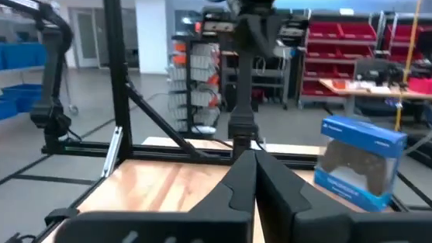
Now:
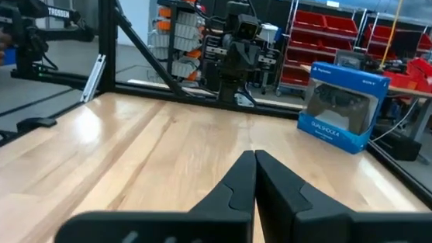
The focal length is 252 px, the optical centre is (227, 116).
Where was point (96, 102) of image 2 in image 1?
[116, 175]
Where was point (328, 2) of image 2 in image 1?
[341, 10]
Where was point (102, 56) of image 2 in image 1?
[119, 128]
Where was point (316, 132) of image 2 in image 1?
[333, 189]
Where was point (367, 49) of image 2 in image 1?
[389, 51]
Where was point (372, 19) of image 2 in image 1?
[391, 20]
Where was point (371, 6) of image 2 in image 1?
[389, 4]
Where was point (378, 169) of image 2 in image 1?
hidden
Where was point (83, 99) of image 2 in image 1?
[104, 174]
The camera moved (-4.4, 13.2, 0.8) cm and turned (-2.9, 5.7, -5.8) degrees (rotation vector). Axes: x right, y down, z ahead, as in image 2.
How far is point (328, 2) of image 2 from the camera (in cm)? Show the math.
Match in image 1: (341, 10)
Lens distortion: small
Without the rotation = (341, 10) rotated by (2.9, -5.7, 5.8) degrees = (324, 10)
Shift in y = 10 - 2 = 8 px, too small to triangulate
Estimated depth ~ 441.1 cm
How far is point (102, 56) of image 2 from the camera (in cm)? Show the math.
Match in image 1: (119, 128)
Lens distortion: small
Without the rotation = (119, 128) rotated by (2.9, -5.7, 5.8) degrees = (88, 103)
Shift in y = 103 - 56 = 47 px
Pixels from centre = 103 - 116 = -13 px
Depth = (focal length * move down - pixels from centre * move ahead) / shift = (252 * 13.2 - (-13) * 0.8) / 47 = (3326.4 - (-10.4)) / 47 = 3336.8 / 47 = 71.0 cm
